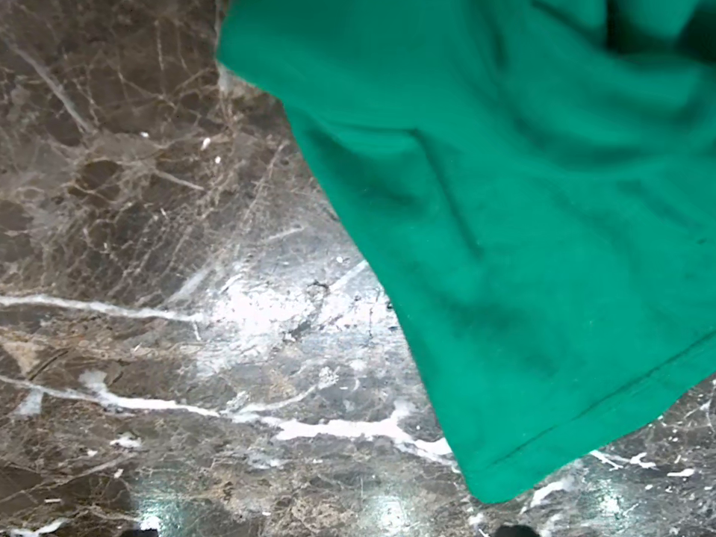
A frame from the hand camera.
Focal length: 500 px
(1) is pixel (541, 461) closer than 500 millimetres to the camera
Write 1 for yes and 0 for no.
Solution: 1
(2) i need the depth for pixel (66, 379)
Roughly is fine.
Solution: About 199 millimetres
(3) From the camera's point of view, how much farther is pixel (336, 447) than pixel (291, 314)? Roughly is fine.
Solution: About 32 millimetres
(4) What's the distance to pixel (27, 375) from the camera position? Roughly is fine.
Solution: About 196 millimetres
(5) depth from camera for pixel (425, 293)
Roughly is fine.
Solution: About 198 millimetres
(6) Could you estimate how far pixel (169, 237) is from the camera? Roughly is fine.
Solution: About 182 millimetres
